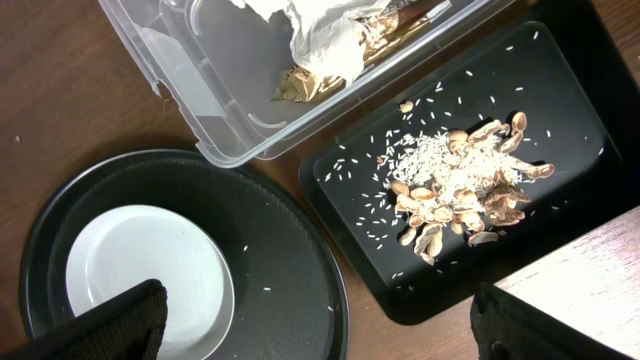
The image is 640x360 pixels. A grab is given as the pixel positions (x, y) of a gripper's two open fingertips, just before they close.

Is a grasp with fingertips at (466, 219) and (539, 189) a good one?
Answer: No

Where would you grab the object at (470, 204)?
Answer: [[486, 177], [502, 235]]

